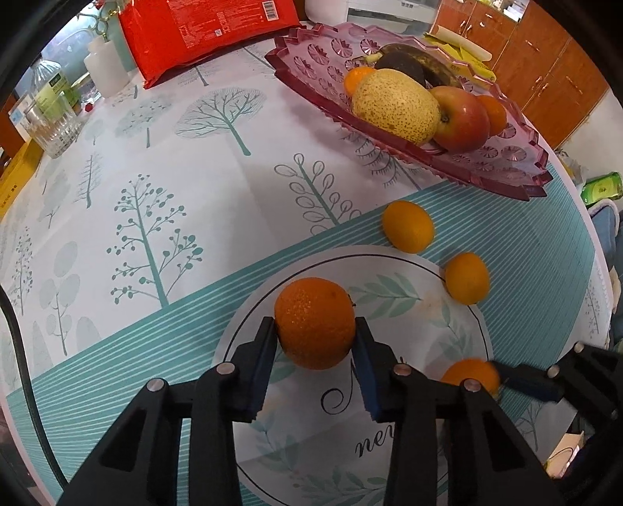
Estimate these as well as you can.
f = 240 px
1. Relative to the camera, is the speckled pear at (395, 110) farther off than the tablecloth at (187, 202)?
no
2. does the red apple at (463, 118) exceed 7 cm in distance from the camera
yes
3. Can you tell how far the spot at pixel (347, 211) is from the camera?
16.4 cm
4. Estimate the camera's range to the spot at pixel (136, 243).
14.7 cm
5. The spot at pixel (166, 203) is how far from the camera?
15.8 cm
